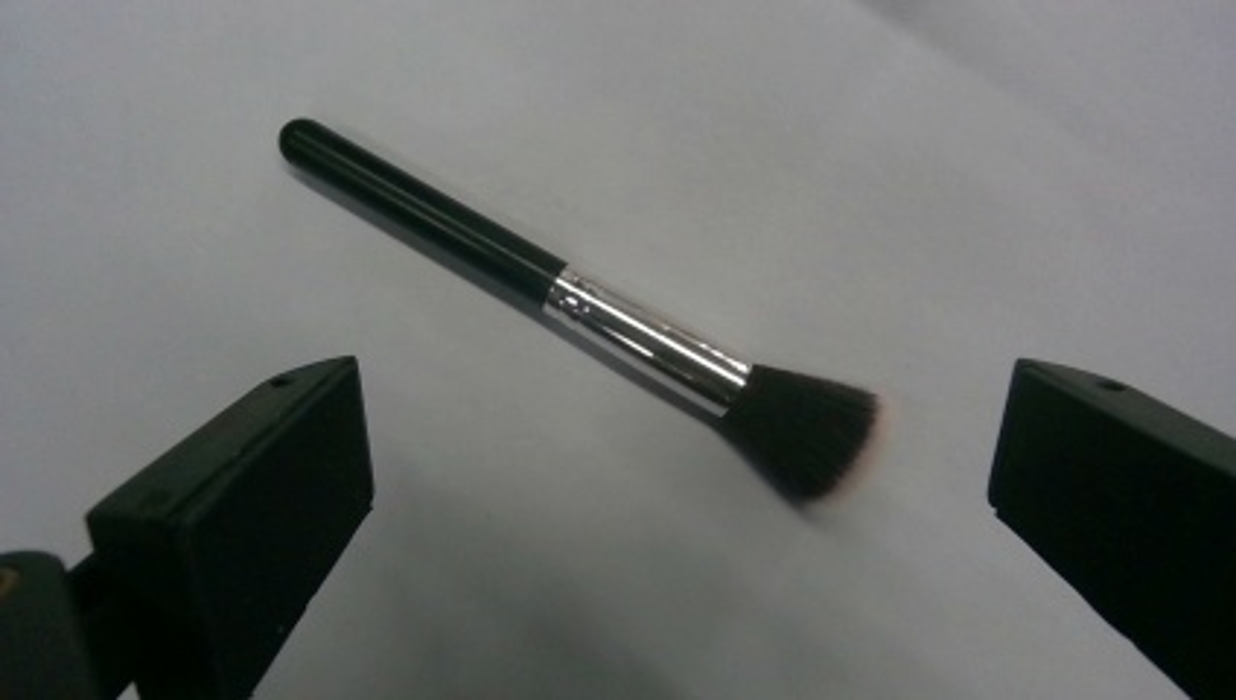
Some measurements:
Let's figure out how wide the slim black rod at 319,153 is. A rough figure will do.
1 cm

